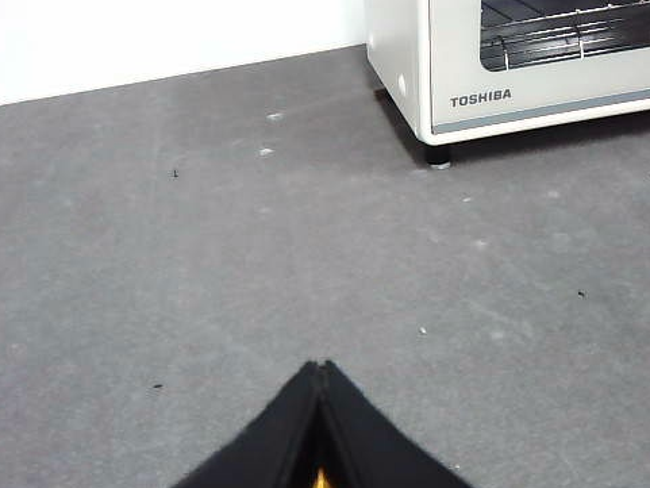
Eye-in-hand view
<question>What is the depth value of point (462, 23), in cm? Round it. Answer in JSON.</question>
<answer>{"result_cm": 38}</answer>
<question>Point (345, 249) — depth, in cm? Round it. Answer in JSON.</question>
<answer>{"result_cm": 38}</answer>
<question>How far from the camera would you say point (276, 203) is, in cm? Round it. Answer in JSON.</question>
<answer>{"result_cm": 44}</answer>
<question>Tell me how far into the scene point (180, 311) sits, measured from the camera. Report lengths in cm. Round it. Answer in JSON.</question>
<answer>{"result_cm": 34}</answer>
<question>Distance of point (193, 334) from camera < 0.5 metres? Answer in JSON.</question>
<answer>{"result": true}</answer>
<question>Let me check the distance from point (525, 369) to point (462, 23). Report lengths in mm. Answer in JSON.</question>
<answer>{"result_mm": 219}</answer>
